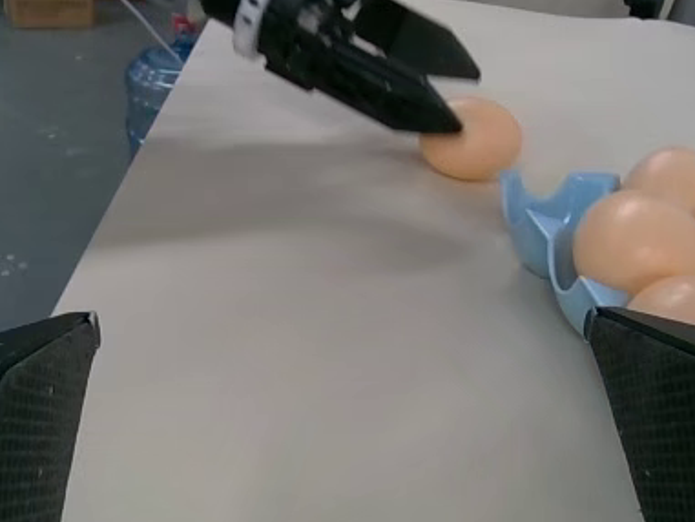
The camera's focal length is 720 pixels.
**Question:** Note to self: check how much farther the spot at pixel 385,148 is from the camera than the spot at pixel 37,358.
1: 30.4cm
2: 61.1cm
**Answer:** 1

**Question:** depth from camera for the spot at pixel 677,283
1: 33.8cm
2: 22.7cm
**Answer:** 2

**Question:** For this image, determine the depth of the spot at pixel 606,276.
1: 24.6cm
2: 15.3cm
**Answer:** 1

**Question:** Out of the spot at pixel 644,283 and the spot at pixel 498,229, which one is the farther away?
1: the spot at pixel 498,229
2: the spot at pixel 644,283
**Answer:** 1

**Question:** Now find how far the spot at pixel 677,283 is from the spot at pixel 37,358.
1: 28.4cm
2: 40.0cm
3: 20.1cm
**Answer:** 3

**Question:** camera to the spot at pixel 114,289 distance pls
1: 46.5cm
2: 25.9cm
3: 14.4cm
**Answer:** 2

